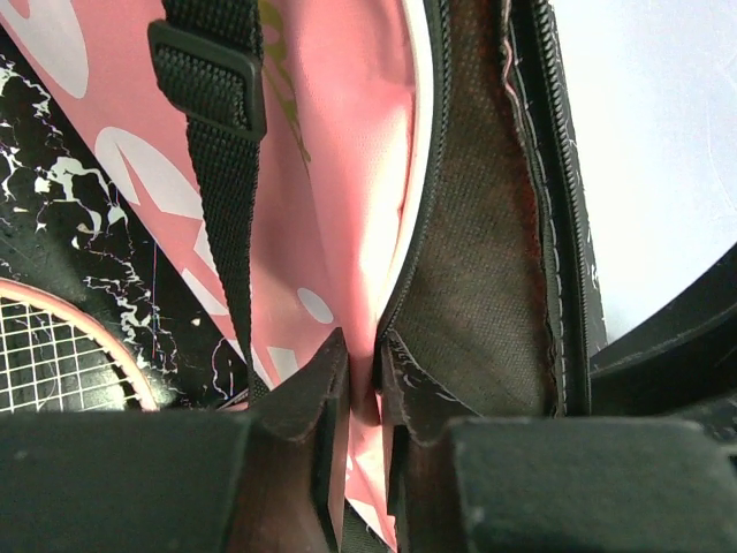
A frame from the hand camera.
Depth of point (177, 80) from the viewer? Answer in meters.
0.100 meters.

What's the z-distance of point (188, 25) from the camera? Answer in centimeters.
9.4 centimeters.

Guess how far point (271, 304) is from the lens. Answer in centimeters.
16.3 centimeters.

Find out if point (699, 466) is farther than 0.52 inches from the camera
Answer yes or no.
Yes.

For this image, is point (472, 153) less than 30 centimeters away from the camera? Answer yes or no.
Yes.

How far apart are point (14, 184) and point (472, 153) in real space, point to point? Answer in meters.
0.219 meters.

